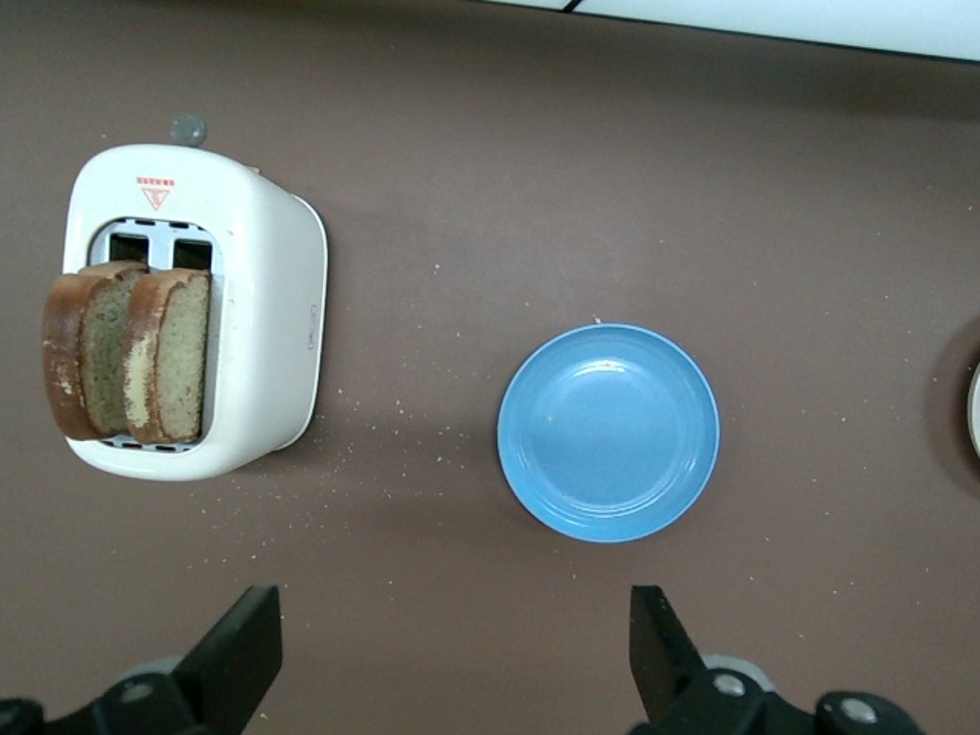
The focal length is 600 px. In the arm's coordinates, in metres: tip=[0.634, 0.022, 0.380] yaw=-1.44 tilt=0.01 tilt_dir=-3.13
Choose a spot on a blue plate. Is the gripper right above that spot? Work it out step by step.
Blue plate: pixel (608, 432)
Spot straight below the gripper: (485, 401)
Gap right in the image ≈ 0.113 m
Gap up in the image ≈ -0.030 m
Image right, in the arm's axes = (cos(yaw), sin(yaw)) = (cos(-1.44), sin(-1.44)) = (0.130, -0.991)
Image up, in the arm's axes = (-sin(yaw), cos(yaw)) = (0.991, 0.130)
Move = gap right × image right + gap up × image up = 0.113 × (0.130, -0.991) + (-0.030) × (0.991, 0.130) = (-0.015, -0.116) m
Target = tip + move = (0.634, 0.022) + (-0.015, -0.116) = (0.619, -0.094) m
Distance to move = √((-0.015)² + (-0.116)²) = 0.117 m
Lined up (within 0.02 m)? 0.117 ≥ 0.02, so no
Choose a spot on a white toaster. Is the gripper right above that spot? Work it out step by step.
White toaster: pixel (270, 307)
Spot straight below the gripper: (485, 401)
Gap right in the image ≈ -0.143 m
Gap up in the image ≈ 0.088 m
Image right, in the arm's axes = (cos(yaw), sin(yaw)) = (cos(-1.44), sin(-1.44)) = (0.130, -0.991)
Image up, in the arm's axes = (-sin(yaw), cos(yaw)) = (0.991, 0.130)
Move = gap right × image right + gap up × image up = -0.143 × (0.130, -0.991) + 0.088 × (0.991, 0.130) = (0.069, 0.153) m
Target = tip + move = (0.634, 0.022) + (0.069, 0.153) = (0.703, 0.175) m
Distance to move = √(0.069² + 0.153²) = 0.168 m
Lined up (within 0.02 m)? 0.168 ≥ 0.02, so no
